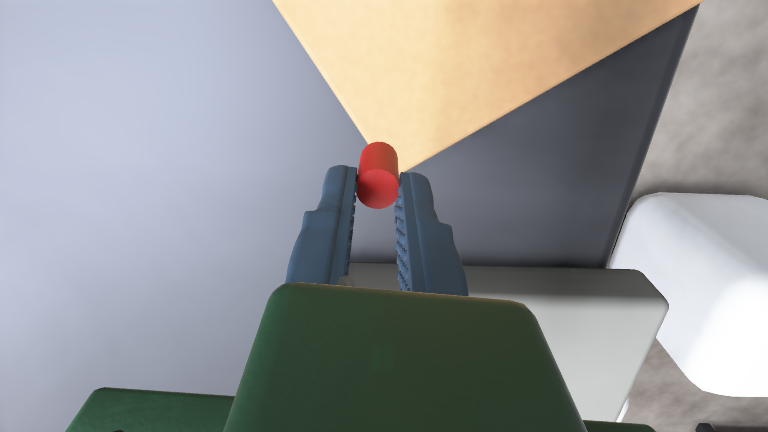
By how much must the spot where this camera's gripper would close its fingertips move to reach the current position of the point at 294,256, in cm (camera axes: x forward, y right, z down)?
(-6.0, -1.9, 2.1)

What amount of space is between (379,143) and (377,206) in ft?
0.103

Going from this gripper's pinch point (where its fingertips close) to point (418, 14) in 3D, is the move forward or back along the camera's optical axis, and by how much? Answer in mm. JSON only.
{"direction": "forward", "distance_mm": 67}

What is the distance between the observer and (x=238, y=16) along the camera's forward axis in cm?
24.5

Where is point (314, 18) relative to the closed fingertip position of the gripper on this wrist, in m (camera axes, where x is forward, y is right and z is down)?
(0.067, -0.035, -0.096)

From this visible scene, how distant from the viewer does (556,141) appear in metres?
0.284

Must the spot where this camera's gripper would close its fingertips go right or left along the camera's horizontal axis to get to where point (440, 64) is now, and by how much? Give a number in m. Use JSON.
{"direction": "right", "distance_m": 0.035}

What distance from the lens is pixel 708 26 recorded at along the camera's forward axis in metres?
1.047

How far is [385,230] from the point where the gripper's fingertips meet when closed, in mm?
148

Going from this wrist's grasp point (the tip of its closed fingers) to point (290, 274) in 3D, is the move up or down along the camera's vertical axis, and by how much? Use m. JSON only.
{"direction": "down", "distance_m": 0.024}

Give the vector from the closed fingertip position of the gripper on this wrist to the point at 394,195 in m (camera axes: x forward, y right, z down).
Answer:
(-0.008, 0.007, 0.003)

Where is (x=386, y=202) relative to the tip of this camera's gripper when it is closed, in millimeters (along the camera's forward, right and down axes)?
(-7, 4, 5)

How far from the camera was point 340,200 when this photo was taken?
0.137 m

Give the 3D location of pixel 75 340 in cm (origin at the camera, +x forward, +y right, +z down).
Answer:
(35.9, -25.4, 10.2)

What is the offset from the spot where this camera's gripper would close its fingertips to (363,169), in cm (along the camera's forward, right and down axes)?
(-0.9, -0.5, -0.7)

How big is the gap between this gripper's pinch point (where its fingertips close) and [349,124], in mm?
119

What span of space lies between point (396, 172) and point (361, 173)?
0.014 metres

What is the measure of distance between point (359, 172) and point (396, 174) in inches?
0.54

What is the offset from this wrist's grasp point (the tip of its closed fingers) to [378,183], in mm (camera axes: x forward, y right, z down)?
(-11, 1, -1)

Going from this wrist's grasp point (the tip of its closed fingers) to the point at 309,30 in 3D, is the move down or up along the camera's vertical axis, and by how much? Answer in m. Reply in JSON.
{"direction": "up", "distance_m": 0.091}
